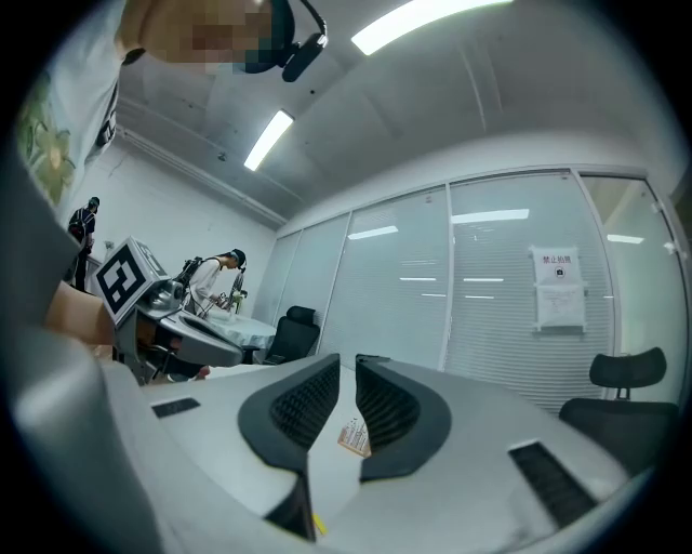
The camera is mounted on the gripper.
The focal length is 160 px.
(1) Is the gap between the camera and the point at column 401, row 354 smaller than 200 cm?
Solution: yes
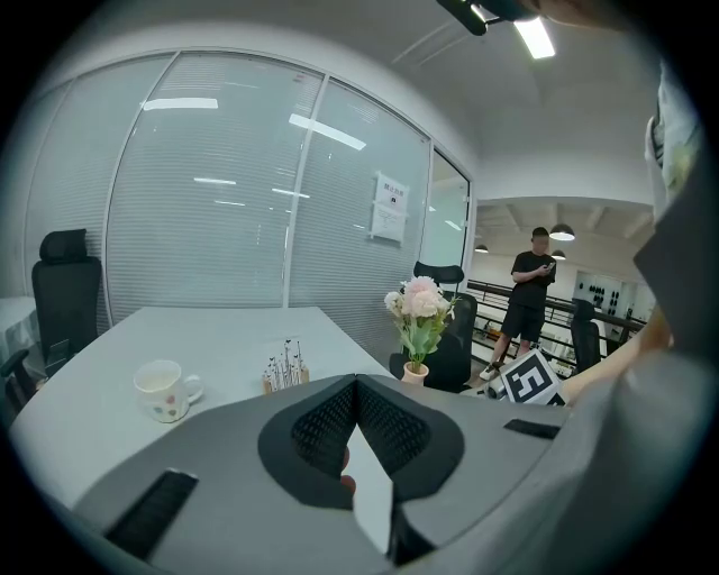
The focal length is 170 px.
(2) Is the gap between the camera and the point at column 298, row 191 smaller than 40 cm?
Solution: no
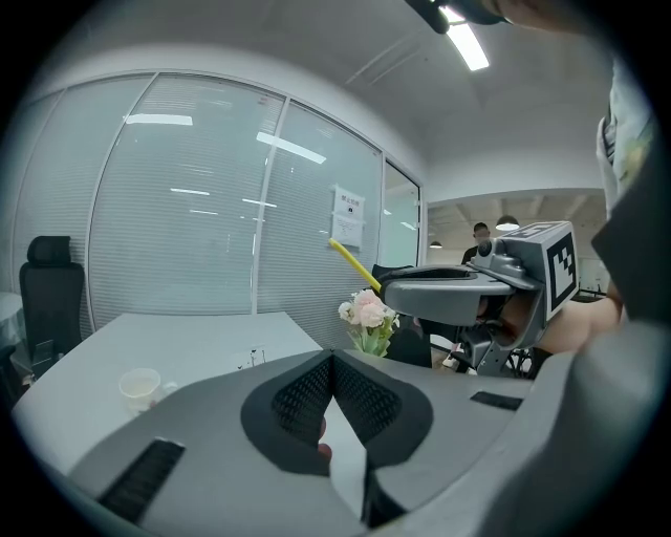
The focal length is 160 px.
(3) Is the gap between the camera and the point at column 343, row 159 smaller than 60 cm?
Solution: no
